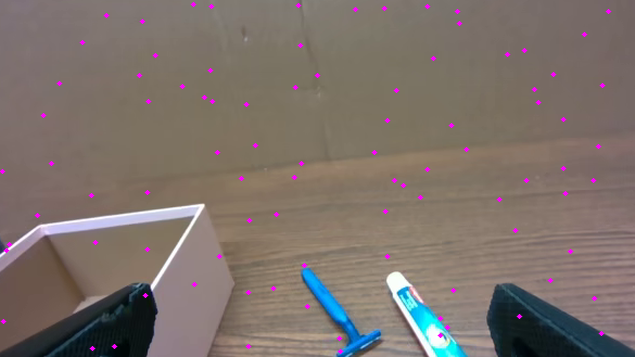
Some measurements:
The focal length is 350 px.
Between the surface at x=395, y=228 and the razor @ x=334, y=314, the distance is 15.7 centimeters.
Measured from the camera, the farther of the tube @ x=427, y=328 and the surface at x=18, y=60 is the surface at x=18, y=60.
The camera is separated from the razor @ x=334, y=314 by 30.5 centimeters.
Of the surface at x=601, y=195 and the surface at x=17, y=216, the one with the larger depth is the surface at x=17, y=216.
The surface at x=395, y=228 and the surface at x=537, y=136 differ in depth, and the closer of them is the surface at x=395, y=228.
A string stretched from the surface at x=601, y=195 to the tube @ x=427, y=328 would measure 30.6 centimeters.
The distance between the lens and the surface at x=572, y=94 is 54.2 centimeters.
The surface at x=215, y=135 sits 64.9 centimeters from the camera.
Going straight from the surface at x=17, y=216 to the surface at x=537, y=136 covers 95.0 centimeters.
